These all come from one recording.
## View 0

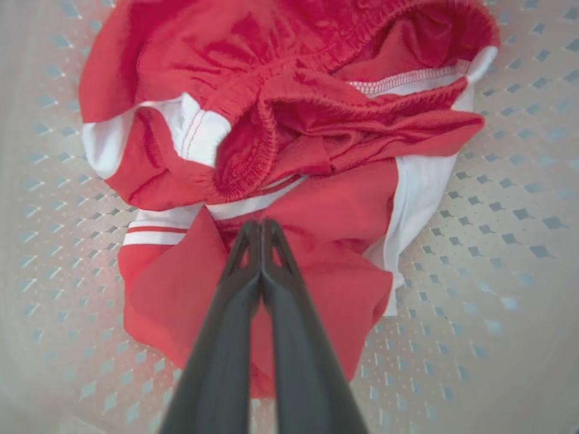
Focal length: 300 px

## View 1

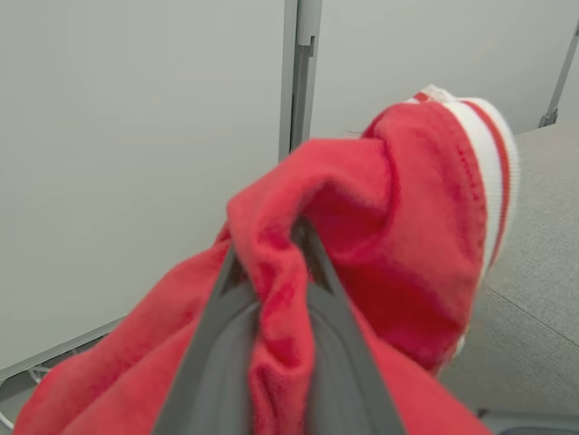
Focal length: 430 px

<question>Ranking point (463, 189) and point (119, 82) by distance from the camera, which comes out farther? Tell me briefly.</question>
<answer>Point (119, 82) is more distant.</answer>
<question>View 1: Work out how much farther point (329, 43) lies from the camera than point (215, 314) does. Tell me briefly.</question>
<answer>My estimate is 26.0 in.</answer>
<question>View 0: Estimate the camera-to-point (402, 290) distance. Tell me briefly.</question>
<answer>Approximately 6.9 in.</answer>
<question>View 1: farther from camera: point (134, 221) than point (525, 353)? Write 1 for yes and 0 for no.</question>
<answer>1</answer>
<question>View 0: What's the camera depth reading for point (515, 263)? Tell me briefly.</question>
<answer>Maybe 4.8 in.</answer>
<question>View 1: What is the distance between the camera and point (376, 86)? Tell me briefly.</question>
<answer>The camera is 33.9 in from point (376, 86).</answer>
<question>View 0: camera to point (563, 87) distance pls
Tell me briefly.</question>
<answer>Maybe 4.6 in.</answer>
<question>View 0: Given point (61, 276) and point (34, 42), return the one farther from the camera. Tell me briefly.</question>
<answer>Point (61, 276) sits farther back.</answer>
